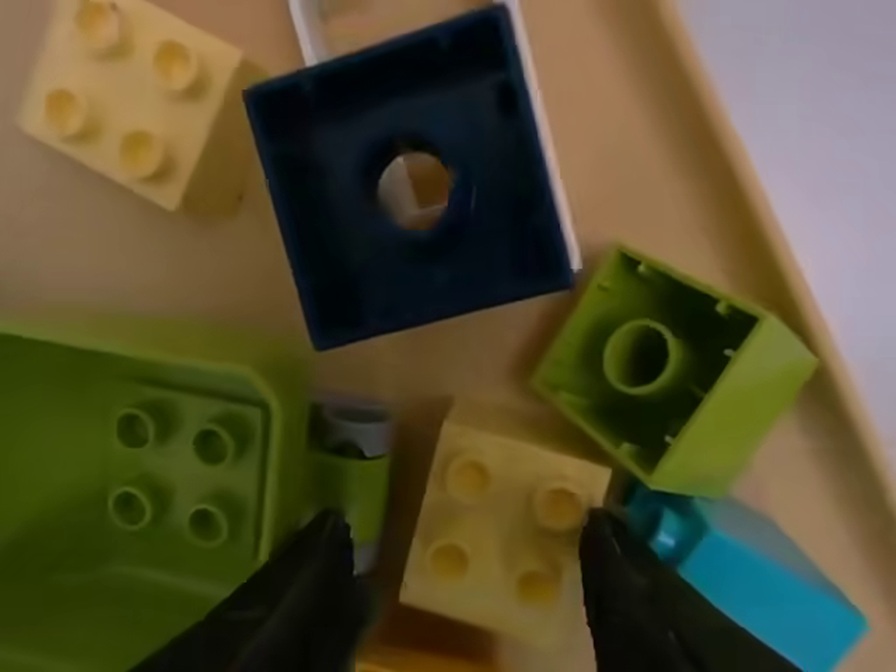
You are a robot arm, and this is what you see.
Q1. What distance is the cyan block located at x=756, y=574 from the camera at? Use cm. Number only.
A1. 8.6

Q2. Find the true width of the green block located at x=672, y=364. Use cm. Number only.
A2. 4.0

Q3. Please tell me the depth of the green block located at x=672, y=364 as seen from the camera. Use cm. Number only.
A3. 8.9

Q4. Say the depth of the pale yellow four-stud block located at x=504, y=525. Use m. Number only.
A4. 0.103

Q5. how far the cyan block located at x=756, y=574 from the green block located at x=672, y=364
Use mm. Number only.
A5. 36

